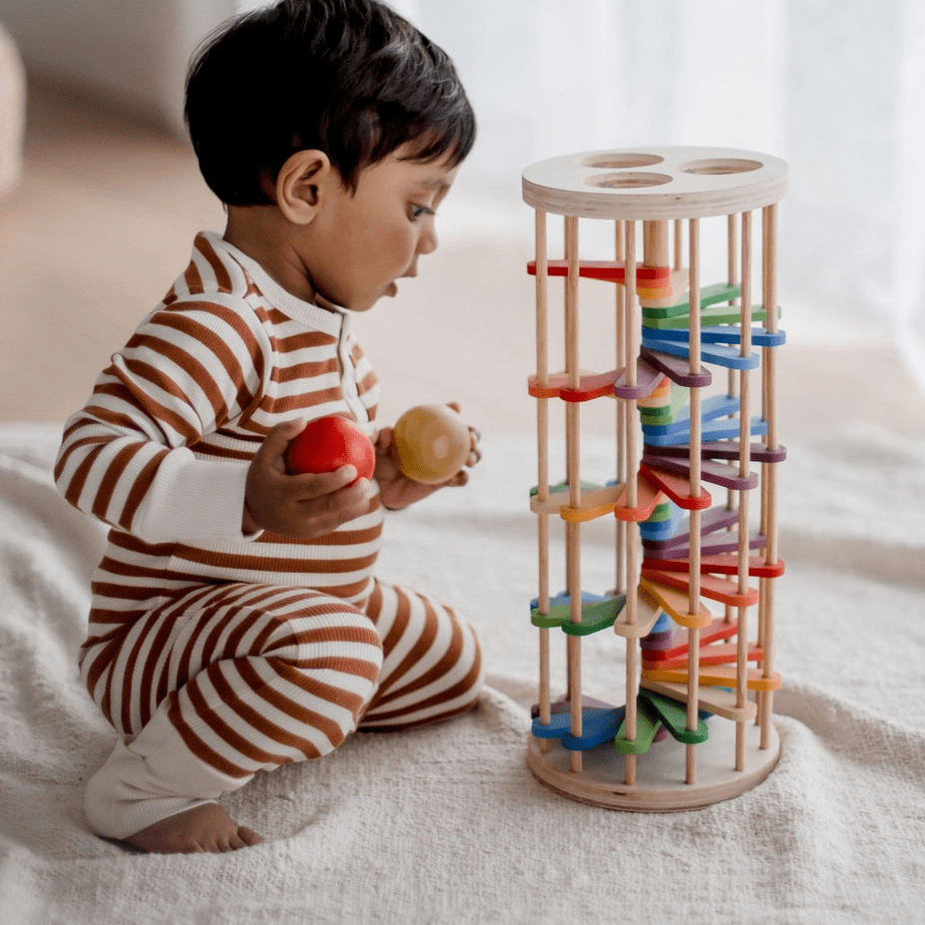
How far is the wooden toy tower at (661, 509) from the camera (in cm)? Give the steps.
Edge pixels: (652, 149), (652, 810)
True size ≈ 36.9 cm
Apparent size = 810 − 149 = 661 px
Focal length ≈ 2980 px
Depth = focal length × true size ÷ apparent size = 2980 × 36.9 ÷ 661 = 166.4 cm
